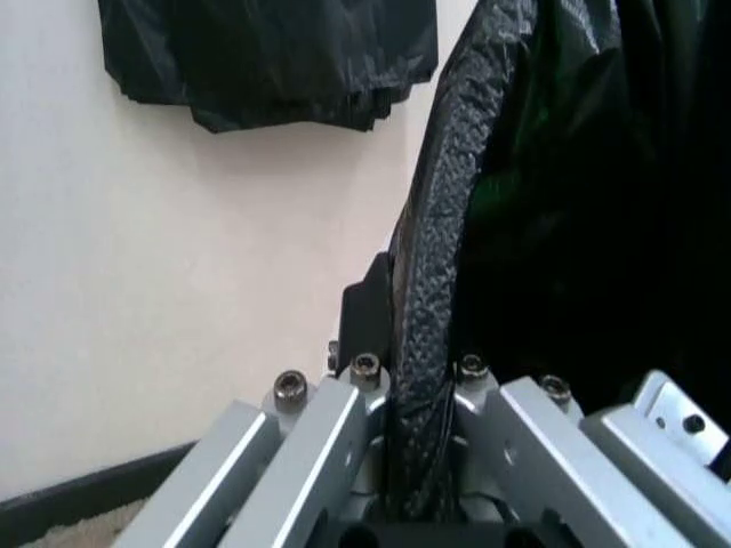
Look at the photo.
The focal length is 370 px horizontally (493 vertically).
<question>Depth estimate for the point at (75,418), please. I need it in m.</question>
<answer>It's about 0.451 meters away.</answer>
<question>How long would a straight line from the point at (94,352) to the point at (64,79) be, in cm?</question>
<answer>Around 23.2 centimeters.</answer>
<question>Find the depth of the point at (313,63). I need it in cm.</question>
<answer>Somewhere near 39.3 centimeters.</answer>
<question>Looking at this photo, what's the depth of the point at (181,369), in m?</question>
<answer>I'd say 0.494 meters.</answer>
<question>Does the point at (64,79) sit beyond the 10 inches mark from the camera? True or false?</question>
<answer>True.</answer>
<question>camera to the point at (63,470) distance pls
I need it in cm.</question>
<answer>It's about 46.3 centimeters away.</answer>
